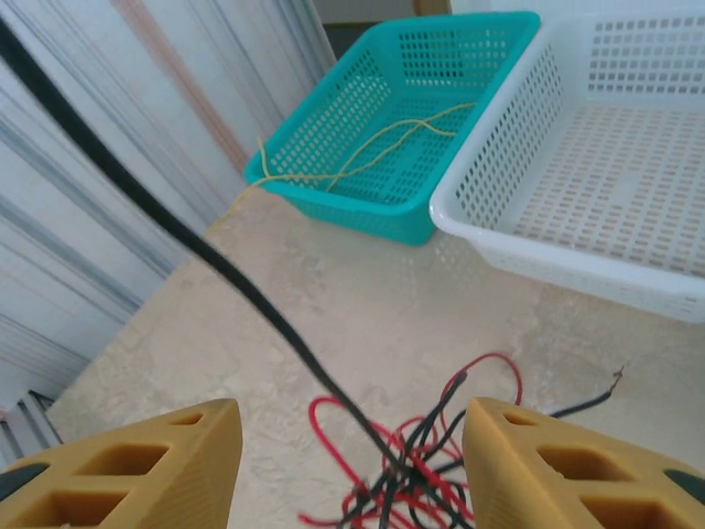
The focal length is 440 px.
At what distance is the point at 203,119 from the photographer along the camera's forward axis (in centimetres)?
69.7

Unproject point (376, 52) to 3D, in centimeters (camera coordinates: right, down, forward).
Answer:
(4.1, -32.4, 66.8)

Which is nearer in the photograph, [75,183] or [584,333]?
[584,333]

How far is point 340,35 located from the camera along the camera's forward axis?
8.904 feet

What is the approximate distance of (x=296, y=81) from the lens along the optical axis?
811 mm

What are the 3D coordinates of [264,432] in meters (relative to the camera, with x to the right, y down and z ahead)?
(-0.087, 0.175, 0.444)

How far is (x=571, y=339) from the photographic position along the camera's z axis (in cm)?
38.6

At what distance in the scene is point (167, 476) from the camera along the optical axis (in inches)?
2.45

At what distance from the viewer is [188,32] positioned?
64.0 cm

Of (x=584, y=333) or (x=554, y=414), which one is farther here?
(x=584, y=333)

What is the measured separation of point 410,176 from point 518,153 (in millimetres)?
146

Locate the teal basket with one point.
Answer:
[340, 215]

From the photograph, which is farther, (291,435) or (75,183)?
(75,183)

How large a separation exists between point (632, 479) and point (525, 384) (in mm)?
346

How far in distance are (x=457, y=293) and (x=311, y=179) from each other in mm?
281

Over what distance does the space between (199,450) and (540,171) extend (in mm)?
515

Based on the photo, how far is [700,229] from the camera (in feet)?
1.297

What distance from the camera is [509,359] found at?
396 millimetres
